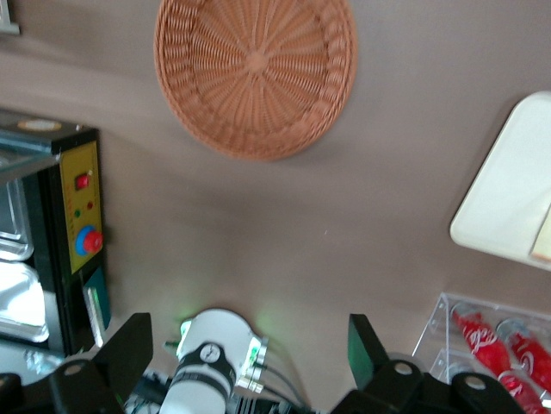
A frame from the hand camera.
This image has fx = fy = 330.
What is the distance between the camera and the point at x=208, y=262? [meters]

0.697

Let me know the depth of the yellow panel seen at x=80, y=211. [meters]

0.595

Can you see whether the point at x=47, y=167 or the point at x=47, y=104 is farther from the camera?

point at x=47, y=104

In this image, is the point at x=287, y=312 over 1m away from the camera?

nope

farther from camera: the point at x=214, y=183 than the point at x=436, y=126?

yep

From the camera's point of view, is the point at x=295, y=378 more than 1.6m away?

nope

